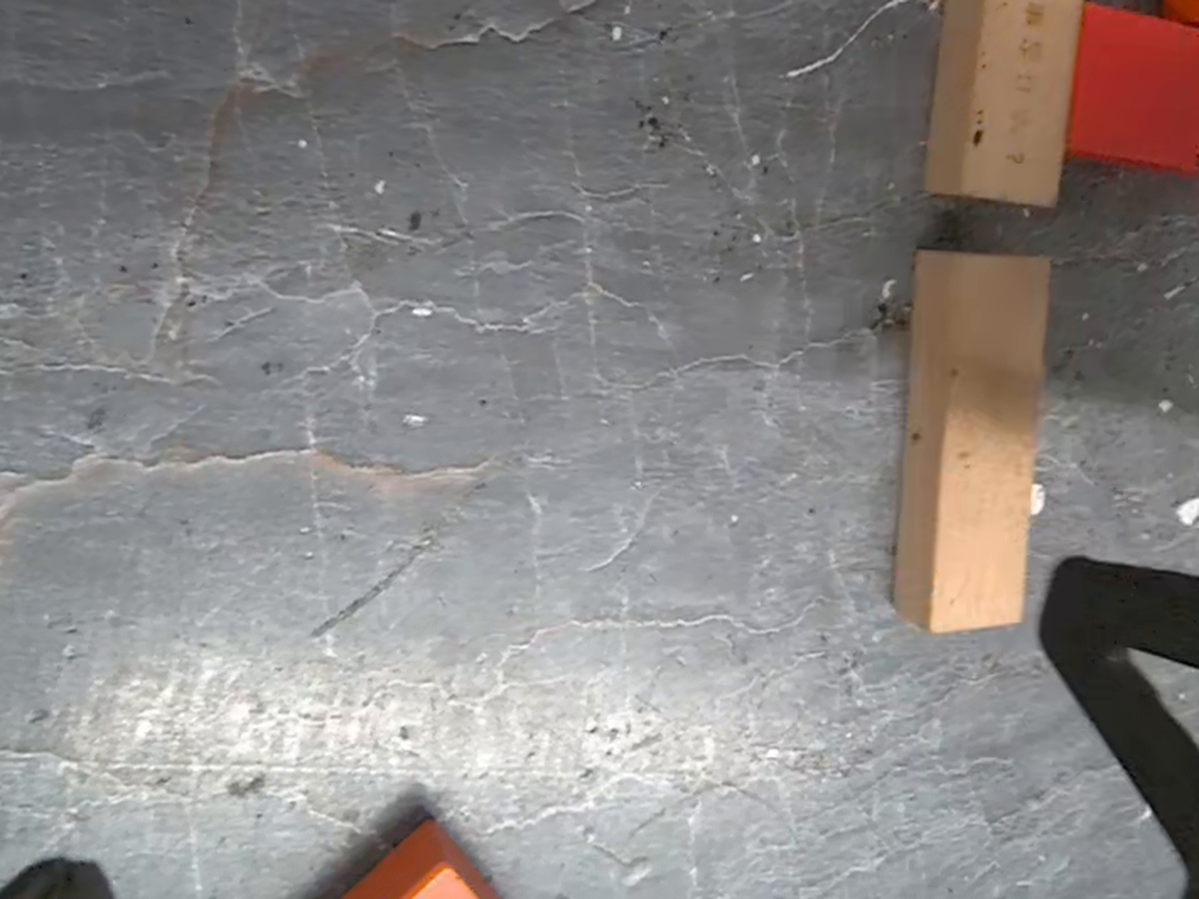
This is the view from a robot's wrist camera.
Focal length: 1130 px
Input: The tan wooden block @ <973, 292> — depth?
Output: 9.2 in
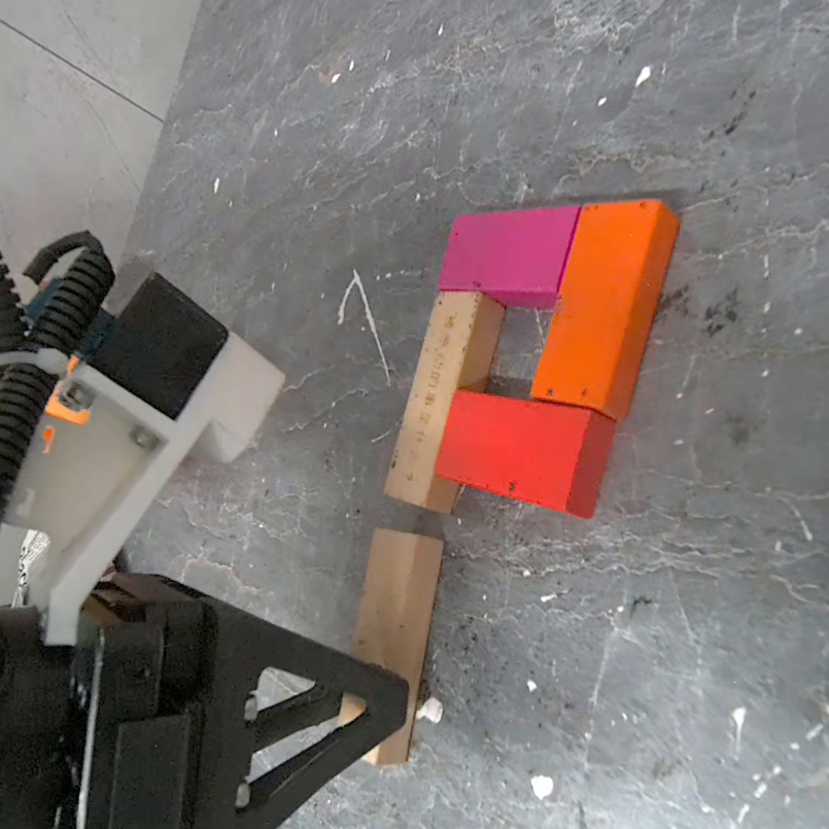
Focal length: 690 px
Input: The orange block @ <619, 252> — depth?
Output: 8.2 in
